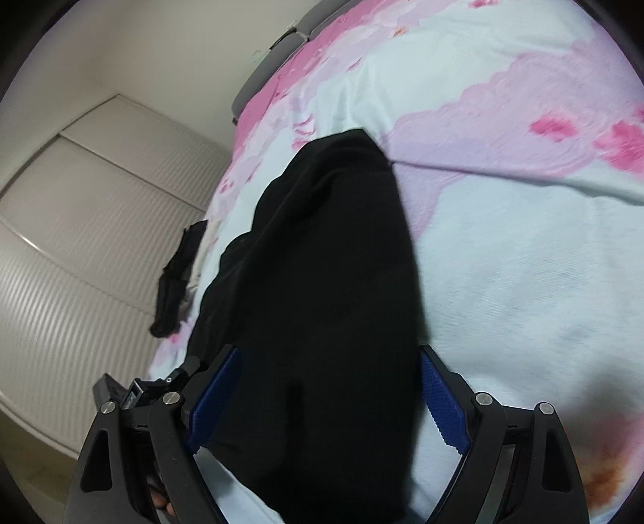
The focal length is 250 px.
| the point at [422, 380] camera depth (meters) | 0.097 |
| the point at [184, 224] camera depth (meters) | 1.525 |
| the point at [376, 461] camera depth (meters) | 0.089 |
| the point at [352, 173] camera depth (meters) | 0.170 |
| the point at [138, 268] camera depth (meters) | 1.162 |
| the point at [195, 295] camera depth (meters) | 0.536 |
